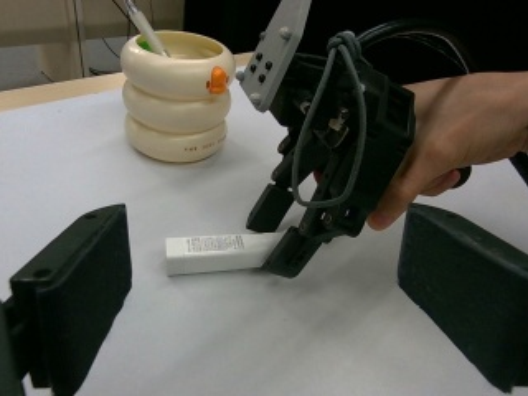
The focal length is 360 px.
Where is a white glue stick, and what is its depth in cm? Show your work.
Location: (213, 251)
Edge pixels: (223, 234), (225, 269)
Span in the image = sqrt((225 - 223)^2 + (269 - 234)^2) = 35 px
Real span ≈ 2.4 cm
Distance from the camera = focal length * real span / span in the image = 360 * 2.4 / 35 = 24.7 cm
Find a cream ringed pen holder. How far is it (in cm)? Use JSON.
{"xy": [177, 99], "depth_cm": 30.2}
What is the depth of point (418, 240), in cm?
9.0
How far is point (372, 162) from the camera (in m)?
0.184
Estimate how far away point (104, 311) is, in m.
0.081
